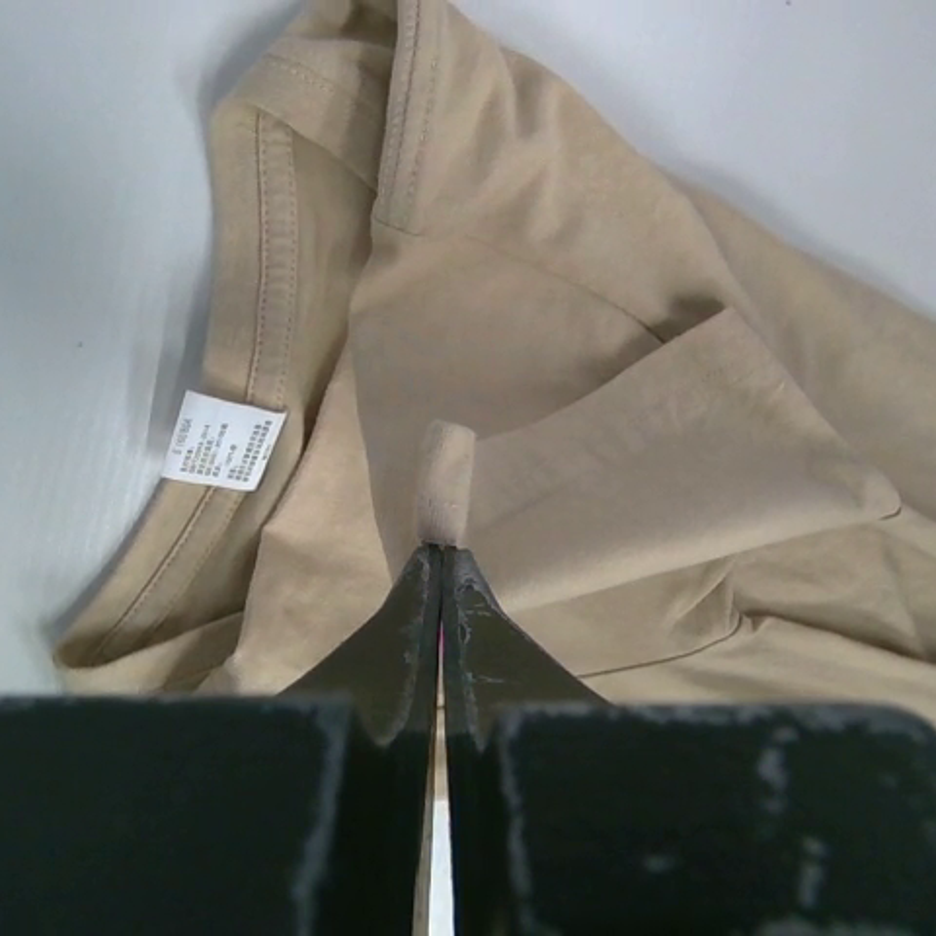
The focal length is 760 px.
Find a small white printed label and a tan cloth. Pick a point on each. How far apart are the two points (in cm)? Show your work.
Small white printed label: pixel (221, 447), depth ≈ 24.1 cm
Tan cloth: pixel (759, 486), depth ≈ 26.2 cm
Difference across the image ≈ 18.0 cm
Depth difference = 26.2 - 24.1 = 2.1 cm
Total distance = √(difference across the image² + depth difference²) = √(18.0² + 2.1²) = 18.1 cm
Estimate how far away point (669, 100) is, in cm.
26.8
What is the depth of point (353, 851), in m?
0.04
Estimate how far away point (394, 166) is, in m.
0.23
